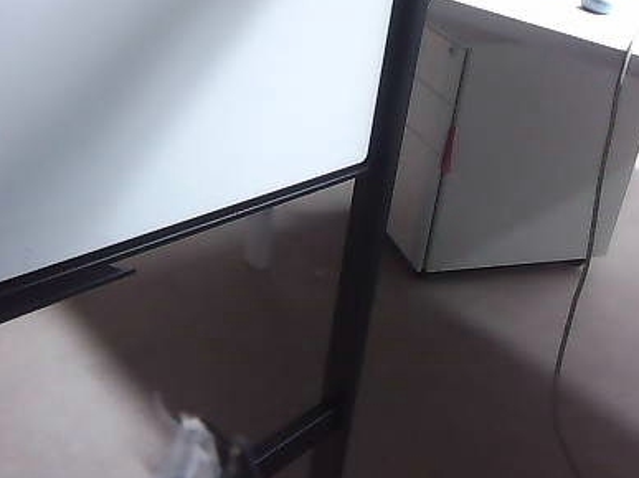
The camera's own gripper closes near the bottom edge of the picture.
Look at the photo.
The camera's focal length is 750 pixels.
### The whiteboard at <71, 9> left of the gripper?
yep

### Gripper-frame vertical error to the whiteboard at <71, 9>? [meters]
0.063 down

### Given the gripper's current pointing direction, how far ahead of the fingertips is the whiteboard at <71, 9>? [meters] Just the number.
0.401

